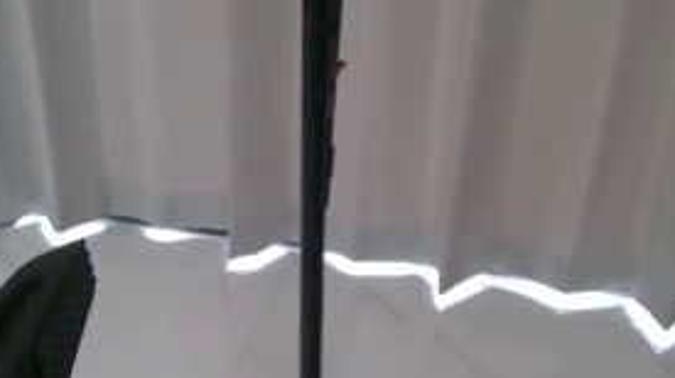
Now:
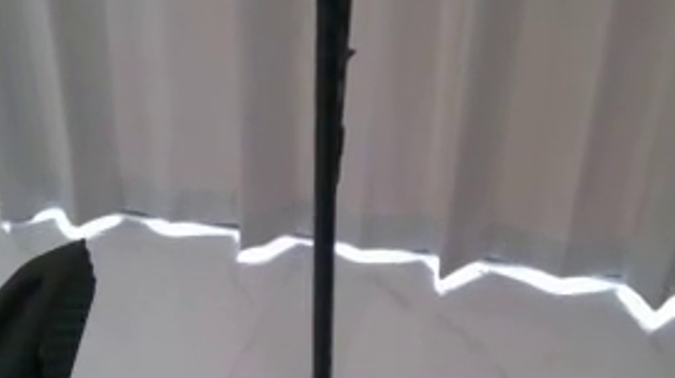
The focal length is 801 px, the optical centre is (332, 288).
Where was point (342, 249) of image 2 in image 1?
[334, 260]
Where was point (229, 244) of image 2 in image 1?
[218, 251]
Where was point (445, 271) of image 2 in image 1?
[445, 285]
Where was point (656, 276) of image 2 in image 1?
[668, 292]
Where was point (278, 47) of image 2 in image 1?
[270, 48]
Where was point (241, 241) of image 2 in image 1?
[231, 249]
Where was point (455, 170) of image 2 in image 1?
[456, 180]
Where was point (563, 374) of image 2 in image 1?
out of view
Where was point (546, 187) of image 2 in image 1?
[552, 198]
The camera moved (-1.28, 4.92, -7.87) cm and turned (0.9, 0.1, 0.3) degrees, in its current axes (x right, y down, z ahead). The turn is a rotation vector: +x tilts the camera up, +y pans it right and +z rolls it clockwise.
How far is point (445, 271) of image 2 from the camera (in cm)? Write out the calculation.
In image 1: (445, 285)
Lens distortion: small
Without the rotation = (445, 285) rotated by (-0.9, -0.1, -0.3) degrees = (444, 297)
Disparity in y = 297 − 271 = 26 px
Pixels from centre = 297 − 288 = 9 px
Depth = (focal length × move down − pixels from centre × move ahead) / disparity = (801 × 4.92 − 9 × (-7.87)) / 26 = (3940.92 − (-70.83)) / 26 = 4011.75 / 26 = 154.3 cm
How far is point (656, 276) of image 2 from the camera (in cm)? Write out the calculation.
In image 1: (668, 292)
Lens distortion: small
Without the rotation = (668, 292) rotated by (-0.9, -0.1, -0.3) degrees = (666, 303)
Disparity in y = 303 − 276 = 27 px
Pixels from centre = 303 − 288 = 15 px
Depth = (focal length × move down − pixels from centre × move ahead) / disparity = (801 × 4.92 − 15 × (-7.87)) / 27 = (3940.92 − (-118.05)) / 27 = 4058.97 / 27 = 150.3 cm
